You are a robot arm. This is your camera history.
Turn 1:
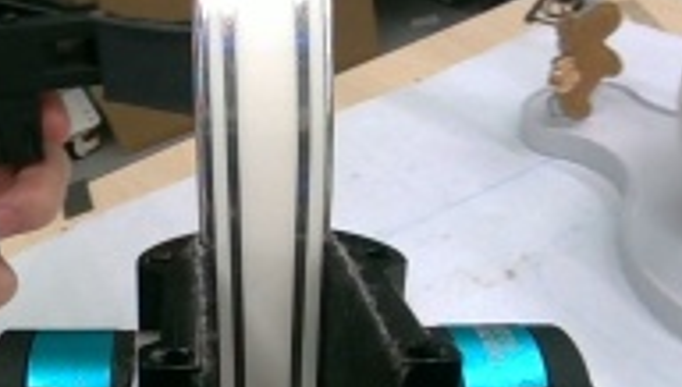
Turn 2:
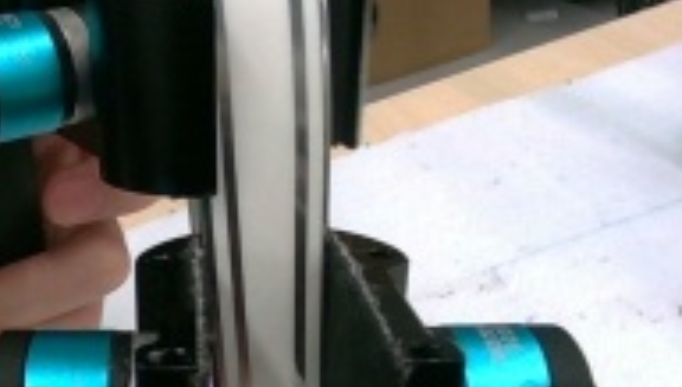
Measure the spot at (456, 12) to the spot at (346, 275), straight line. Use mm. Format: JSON {"value_mm": 1986}
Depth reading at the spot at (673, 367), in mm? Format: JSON {"value_mm": 308}
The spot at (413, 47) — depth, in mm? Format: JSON {"value_mm": 2014}
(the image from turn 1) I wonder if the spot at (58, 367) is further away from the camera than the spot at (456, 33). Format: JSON {"value": false}
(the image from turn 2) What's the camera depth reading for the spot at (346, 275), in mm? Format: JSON {"value_mm": 92}
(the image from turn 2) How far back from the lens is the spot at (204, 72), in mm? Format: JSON {"value_mm": 95}
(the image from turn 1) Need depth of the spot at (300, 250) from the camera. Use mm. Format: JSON {"value_mm": 90}
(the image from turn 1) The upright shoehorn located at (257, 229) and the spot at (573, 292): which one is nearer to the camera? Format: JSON {"value": "upright shoehorn located at (257, 229)"}
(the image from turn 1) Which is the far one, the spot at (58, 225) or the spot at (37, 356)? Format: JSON {"value": "spot at (58, 225)"}
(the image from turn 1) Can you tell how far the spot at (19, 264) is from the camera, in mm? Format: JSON {"value_mm": 431}
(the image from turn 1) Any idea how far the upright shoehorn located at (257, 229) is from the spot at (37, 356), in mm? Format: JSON {"value_mm": 29}
